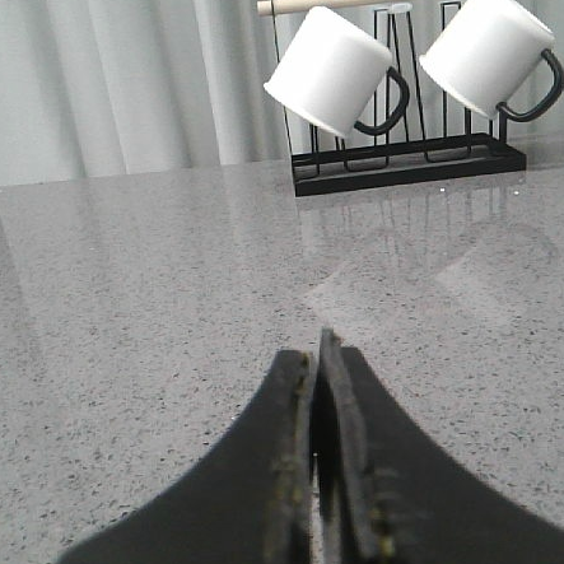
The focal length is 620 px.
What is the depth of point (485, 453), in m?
0.24
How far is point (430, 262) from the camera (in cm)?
41.8
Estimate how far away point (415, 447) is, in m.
0.08
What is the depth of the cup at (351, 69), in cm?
51.8
